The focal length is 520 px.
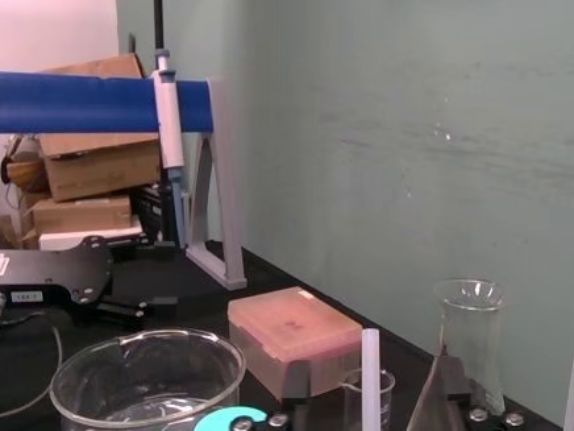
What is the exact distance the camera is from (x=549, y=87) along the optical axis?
64.5 cm

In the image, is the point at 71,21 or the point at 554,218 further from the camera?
the point at 71,21

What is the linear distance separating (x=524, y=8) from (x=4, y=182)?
238.6 cm

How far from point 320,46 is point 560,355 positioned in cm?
74.7

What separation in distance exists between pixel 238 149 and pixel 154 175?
580 mm

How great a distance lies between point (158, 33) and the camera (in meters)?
1.145

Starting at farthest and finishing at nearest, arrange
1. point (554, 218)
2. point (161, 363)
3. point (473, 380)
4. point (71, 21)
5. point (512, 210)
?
point (71, 21)
point (512, 210)
point (554, 218)
point (161, 363)
point (473, 380)

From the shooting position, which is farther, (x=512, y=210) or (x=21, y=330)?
(x=512, y=210)

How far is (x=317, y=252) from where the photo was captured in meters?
1.189

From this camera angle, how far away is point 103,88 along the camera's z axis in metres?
0.633

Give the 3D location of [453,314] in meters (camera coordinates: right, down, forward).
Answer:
(0.095, 0.056, 0.288)

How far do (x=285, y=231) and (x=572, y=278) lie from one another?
2.507 ft

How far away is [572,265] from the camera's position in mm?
649

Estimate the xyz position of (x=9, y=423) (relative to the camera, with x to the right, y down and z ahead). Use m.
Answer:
(-0.217, 0.164, 0.437)

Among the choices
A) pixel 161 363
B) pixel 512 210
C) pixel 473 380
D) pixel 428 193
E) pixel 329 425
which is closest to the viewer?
pixel 473 380

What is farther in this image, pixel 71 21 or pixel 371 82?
pixel 71 21

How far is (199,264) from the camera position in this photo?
795 mm

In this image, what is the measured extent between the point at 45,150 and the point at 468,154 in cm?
144.2

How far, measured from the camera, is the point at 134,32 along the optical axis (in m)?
2.323

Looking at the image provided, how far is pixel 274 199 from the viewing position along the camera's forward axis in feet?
4.381

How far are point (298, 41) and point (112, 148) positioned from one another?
0.967 meters

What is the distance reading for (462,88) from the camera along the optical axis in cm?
77.1

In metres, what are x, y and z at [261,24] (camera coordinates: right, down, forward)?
(-0.063, -0.477, 1.289)
